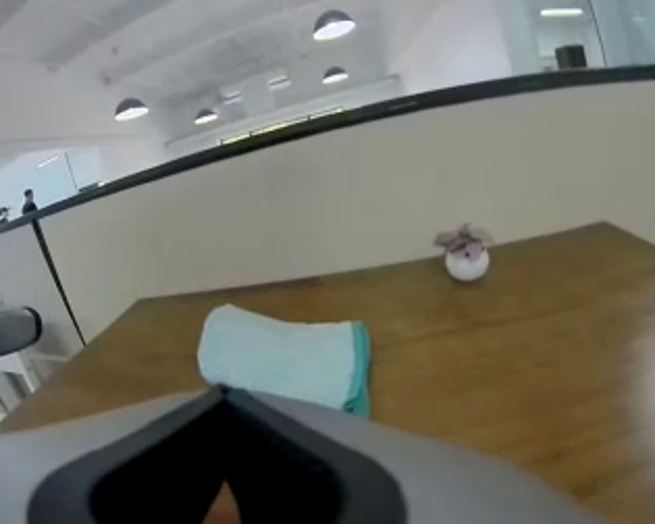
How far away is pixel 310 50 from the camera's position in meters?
4.899

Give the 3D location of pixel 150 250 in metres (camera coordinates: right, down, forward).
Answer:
(-0.370, -0.020, 0.592)

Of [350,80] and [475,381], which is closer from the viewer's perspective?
[475,381]

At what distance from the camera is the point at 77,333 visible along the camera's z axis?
690 millimetres

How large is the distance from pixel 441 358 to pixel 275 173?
0.386 meters

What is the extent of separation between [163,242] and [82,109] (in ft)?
16.161

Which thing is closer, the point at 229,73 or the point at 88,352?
the point at 88,352

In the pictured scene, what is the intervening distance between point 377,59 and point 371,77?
52.1 cm

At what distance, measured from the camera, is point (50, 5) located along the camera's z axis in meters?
1.899

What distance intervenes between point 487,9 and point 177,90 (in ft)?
15.289

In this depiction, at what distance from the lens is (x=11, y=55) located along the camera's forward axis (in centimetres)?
214.2

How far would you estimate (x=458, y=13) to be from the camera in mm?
2952

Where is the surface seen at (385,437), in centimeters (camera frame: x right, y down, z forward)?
(1.7, 4.6, 8.1)

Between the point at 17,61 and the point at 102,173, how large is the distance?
2.216 meters

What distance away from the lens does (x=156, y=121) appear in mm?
4701

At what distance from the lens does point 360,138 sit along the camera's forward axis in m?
0.516

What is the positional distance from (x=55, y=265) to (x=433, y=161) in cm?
90.5

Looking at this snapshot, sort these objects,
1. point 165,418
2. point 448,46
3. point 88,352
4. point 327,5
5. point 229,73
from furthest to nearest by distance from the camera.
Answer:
point 229,73 → point 327,5 → point 448,46 → point 88,352 → point 165,418

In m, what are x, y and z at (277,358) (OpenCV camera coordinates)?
(-0.048, 0.101, 0.320)

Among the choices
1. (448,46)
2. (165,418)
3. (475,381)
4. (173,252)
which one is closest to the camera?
(165,418)

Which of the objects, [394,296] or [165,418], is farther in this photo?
[394,296]

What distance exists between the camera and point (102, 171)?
4.105m

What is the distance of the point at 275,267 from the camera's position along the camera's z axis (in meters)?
0.597
